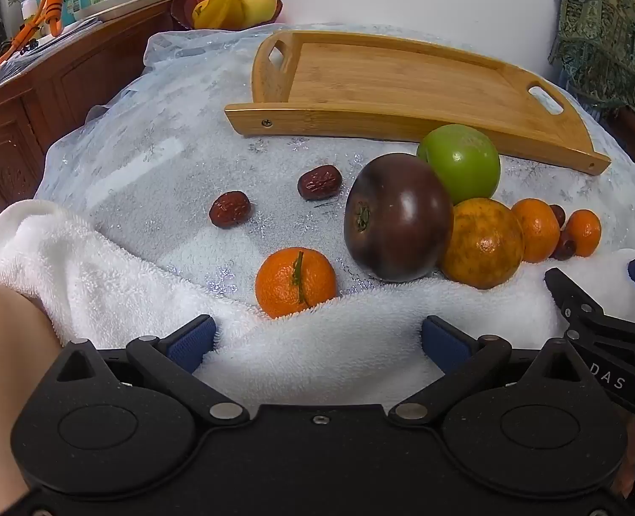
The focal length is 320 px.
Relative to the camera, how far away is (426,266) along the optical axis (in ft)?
0.482

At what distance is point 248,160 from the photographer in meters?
0.221

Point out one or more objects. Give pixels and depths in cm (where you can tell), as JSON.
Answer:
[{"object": "empty wooden tray", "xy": [407, 81], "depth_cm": 29.4}, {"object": "green apple", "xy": [462, 162], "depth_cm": 16.8}, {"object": "white towel", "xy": [322, 348], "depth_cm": 13.0}, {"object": "wooden sideboard", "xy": [47, 85]}, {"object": "dark purple fruit", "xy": [396, 217], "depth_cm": 13.6}]

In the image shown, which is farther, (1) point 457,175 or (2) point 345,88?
(2) point 345,88

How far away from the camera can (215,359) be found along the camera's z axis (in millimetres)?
124

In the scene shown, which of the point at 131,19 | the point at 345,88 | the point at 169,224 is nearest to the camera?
the point at 169,224

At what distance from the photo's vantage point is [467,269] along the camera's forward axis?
0.153m

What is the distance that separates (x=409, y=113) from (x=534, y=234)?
4.98 inches

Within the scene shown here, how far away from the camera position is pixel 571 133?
245 mm

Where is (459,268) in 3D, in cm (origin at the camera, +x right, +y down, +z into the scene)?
(7.6, 0.6, 15.7)

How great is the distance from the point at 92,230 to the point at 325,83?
24.8 centimetres

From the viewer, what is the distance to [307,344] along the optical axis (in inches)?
5.12

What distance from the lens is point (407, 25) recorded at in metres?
0.579

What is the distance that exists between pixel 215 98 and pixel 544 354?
330 millimetres

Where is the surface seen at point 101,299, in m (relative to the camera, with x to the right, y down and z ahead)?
(-0.111, 0.023, 0.134)

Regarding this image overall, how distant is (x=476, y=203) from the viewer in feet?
0.525

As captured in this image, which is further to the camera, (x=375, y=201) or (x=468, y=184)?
(x=468, y=184)

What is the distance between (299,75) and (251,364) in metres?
0.290
